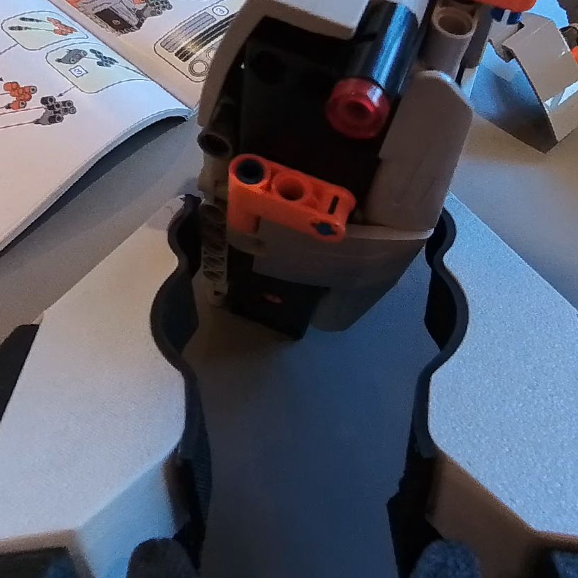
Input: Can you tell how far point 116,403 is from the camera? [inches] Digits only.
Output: 3.2
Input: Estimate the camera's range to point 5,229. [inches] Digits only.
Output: 6.7
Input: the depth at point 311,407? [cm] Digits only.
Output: 16.5
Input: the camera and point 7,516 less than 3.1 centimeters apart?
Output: no
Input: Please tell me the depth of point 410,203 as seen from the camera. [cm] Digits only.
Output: 10.0
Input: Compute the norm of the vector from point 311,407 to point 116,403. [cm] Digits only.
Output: 9.1
